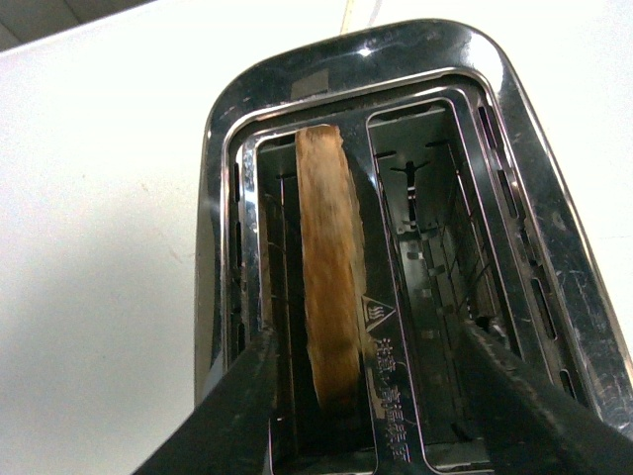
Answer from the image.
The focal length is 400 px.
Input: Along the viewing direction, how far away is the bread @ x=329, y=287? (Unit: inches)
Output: 4.9in from the camera.
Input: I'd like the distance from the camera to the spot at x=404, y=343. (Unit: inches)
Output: 5.6in or so.
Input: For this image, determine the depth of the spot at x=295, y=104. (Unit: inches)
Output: Roughly 7.4in.
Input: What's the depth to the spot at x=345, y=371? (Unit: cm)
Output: That's 13.0cm.
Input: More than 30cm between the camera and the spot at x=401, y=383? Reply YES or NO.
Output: NO.
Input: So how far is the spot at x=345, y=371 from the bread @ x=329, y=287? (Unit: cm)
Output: 2.9cm
